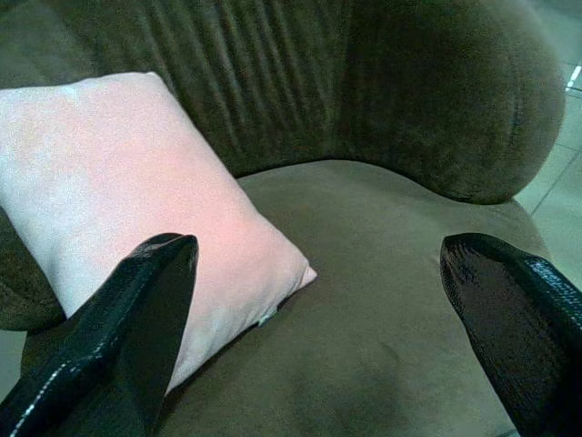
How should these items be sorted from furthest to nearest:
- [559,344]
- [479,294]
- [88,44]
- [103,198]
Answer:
[88,44], [103,198], [479,294], [559,344]

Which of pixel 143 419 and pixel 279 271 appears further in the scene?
pixel 279 271

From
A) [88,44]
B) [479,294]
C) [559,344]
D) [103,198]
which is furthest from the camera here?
[88,44]

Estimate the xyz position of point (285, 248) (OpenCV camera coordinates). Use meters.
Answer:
(-0.006, 0.039, 0.446)

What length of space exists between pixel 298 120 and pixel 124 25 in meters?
0.296

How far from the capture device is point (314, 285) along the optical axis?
474 mm

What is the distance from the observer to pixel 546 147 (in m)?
0.478

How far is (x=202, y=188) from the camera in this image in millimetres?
432

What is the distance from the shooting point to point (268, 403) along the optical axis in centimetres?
39.5

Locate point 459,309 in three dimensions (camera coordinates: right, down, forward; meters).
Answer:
(0.045, 0.024, 0.097)

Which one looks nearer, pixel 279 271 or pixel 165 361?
pixel 165 361

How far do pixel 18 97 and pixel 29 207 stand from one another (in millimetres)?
136

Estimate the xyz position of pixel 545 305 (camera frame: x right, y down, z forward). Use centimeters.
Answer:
(4.5, 1.6, 6.5)

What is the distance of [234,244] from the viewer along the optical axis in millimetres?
408

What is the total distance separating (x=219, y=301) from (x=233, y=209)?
11.3 cm

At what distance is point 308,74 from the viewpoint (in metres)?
0.596

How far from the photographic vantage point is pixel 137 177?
1.361ft

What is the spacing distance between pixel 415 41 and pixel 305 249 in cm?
32.7

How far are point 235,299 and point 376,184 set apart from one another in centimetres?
32.3

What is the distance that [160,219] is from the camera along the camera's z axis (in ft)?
1.293

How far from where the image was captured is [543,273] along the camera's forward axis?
0.235 feet

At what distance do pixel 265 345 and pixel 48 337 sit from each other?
0.292 meters

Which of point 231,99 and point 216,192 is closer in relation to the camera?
point 216,192
